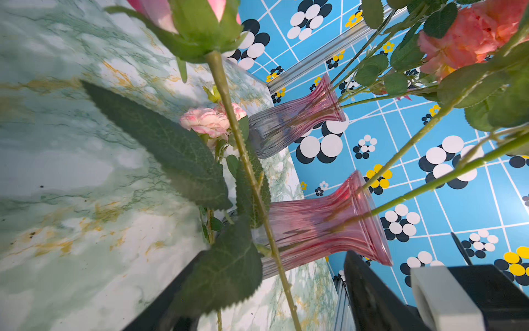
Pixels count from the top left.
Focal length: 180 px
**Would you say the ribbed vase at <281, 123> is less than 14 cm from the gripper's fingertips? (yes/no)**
no

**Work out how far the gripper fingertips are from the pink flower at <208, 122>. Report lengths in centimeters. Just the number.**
22.2

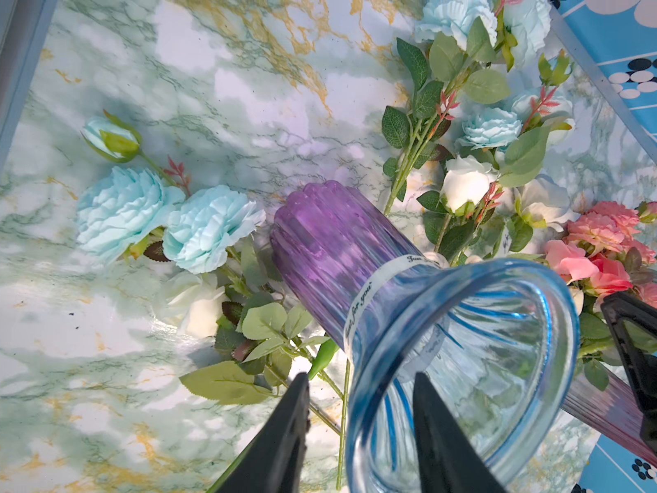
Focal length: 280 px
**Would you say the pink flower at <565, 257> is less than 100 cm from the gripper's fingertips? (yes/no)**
yes

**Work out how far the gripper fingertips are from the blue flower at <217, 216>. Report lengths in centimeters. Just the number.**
16.1

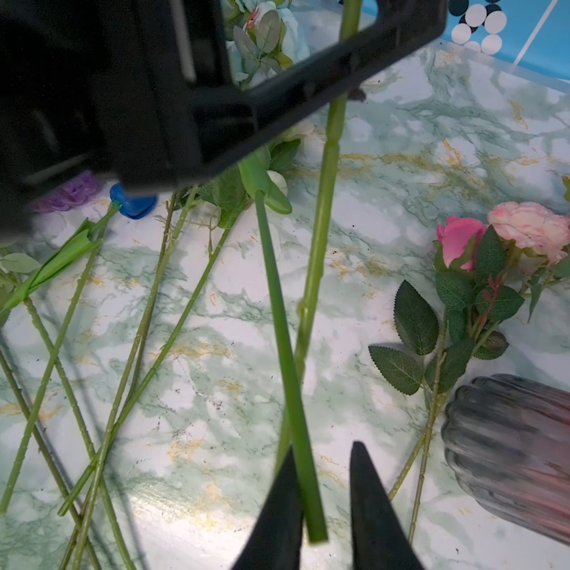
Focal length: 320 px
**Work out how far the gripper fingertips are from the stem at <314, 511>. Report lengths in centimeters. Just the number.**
2.4

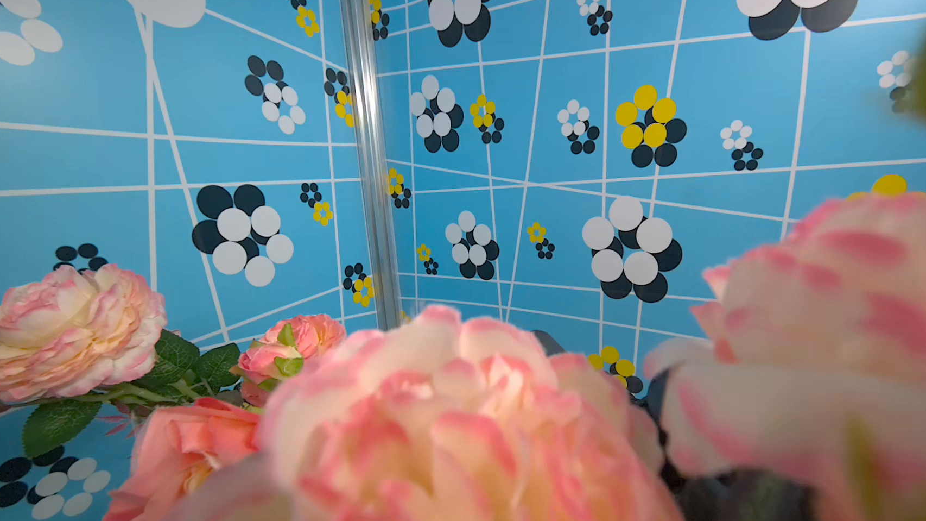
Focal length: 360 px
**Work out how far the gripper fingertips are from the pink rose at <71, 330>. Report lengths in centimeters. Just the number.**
24.9

